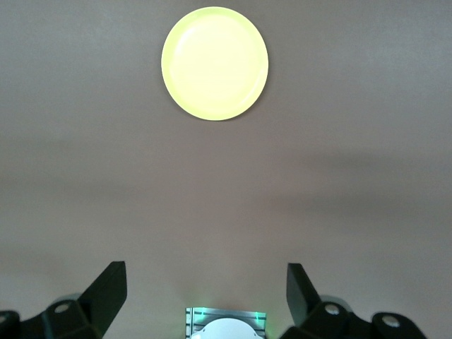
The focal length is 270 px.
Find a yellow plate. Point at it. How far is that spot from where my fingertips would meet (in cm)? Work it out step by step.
Where the fingertips would meet: at (209, 270), depth ≈ 16.4 cm
Yellow plate: at (214, 54), depth ≈ 47.8 cm
Ahead = object depth − fingertip depth = 47.8 − 16.4 = 31.4 cm
Right of the fingertips ≈ -1.3 cm
Down from the fingertips ≈ -26.3 cm
Distance = √(ahead² + right² + down²) = √(31.4² + (-1.3)² + (-26.3)²) = 41.0 cm
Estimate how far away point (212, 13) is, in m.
0.455
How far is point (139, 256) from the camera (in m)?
0.611
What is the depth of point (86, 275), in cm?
63.2
